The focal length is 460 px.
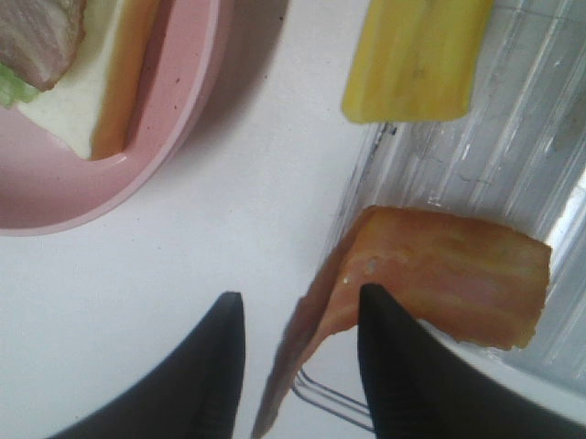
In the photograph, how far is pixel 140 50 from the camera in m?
0.166

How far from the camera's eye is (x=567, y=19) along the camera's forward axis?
136mm

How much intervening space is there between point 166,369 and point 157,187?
0.405 feet

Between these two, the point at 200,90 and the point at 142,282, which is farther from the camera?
the point at 142,282

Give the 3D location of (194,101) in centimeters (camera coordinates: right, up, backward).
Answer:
(-3.1, 3.1, -14.3)

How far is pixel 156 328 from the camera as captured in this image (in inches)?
8.54

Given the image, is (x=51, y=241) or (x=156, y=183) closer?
(x=156, y=183)

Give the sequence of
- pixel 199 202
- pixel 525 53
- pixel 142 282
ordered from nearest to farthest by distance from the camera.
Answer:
pixel 525 53 < pixel 199 202 < pixel 142 282

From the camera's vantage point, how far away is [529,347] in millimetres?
167

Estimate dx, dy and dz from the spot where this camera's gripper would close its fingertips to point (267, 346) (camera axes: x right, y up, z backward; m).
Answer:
(-0.011, -0.032, -0.081)

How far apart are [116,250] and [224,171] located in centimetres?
6.9

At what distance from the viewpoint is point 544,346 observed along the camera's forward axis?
16.6 centimetres

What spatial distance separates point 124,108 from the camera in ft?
0.568

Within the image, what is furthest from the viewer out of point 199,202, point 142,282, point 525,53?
point 142,282

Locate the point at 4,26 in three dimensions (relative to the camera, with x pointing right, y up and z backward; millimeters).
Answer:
(-94, 58, -151)

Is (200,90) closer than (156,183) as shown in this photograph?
Yes

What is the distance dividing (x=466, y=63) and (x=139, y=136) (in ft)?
0.401

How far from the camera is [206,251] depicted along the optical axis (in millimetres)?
197

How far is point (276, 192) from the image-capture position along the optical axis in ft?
0.588

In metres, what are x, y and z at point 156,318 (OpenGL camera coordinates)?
(-0.064, -0.055, -0.215)

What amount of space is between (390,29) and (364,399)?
16.2cm

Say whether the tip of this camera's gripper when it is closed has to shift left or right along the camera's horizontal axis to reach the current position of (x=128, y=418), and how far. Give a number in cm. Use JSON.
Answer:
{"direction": "left", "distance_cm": 2.4}

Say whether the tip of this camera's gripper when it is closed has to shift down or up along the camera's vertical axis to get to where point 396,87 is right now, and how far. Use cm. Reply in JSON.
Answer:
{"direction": "up", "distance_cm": 5.5}

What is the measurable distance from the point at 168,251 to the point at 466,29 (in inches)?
5.71

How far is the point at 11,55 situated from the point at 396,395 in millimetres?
156

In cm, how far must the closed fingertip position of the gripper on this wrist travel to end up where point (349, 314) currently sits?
4.0

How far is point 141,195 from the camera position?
19.8 cm
